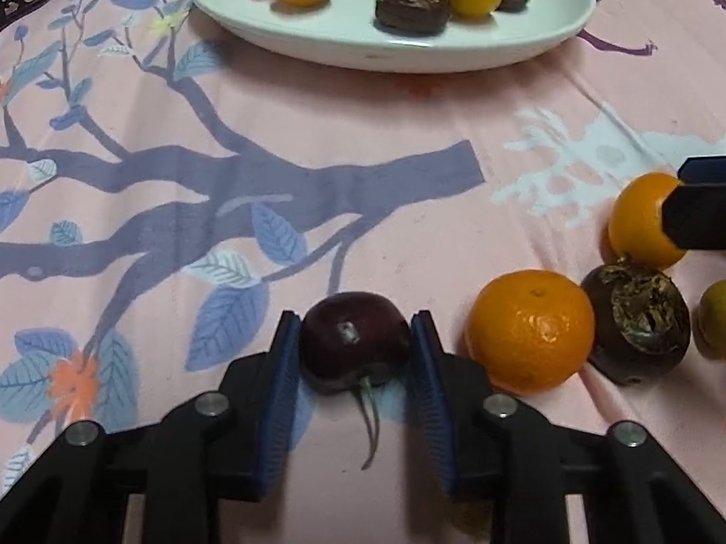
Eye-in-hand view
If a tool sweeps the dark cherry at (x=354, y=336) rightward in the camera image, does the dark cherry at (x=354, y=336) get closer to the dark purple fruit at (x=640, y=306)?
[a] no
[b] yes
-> [b]
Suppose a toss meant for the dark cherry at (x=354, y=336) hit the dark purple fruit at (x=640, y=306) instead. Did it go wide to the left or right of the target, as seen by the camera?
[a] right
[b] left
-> [a]
